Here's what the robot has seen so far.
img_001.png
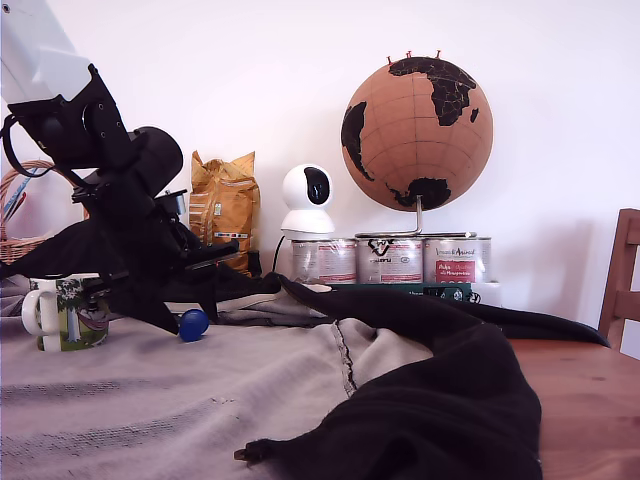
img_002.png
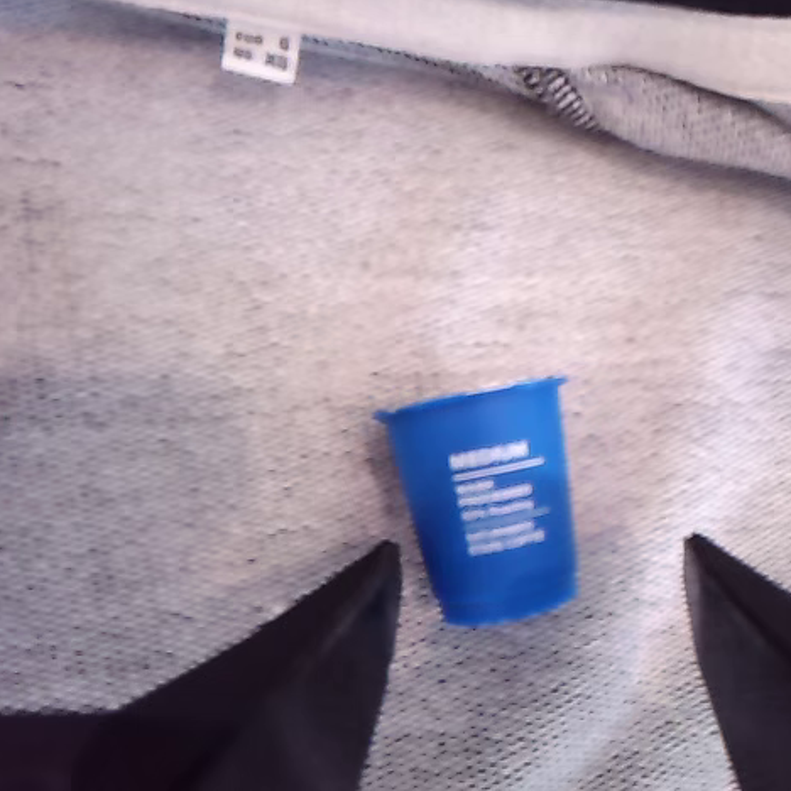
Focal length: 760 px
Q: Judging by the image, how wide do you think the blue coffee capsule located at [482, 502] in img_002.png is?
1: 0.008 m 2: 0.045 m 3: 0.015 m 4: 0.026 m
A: 4
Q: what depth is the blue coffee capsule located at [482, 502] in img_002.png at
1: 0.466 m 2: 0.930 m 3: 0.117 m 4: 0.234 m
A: 3
